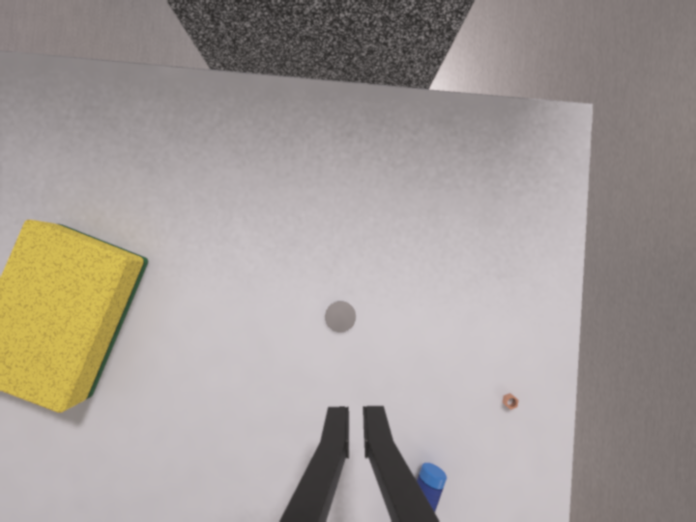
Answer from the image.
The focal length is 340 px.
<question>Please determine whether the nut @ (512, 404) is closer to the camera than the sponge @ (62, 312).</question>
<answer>no</answer>
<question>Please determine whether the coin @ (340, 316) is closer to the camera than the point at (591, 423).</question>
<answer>yes</answer>
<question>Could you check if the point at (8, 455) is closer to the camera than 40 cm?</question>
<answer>yes</answer>
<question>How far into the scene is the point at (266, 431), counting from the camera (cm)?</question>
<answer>25.3 cm</answer>
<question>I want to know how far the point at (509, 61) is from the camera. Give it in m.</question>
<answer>1.017 m</answer>
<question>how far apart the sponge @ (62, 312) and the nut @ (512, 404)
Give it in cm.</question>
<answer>32.1 cm</answer>
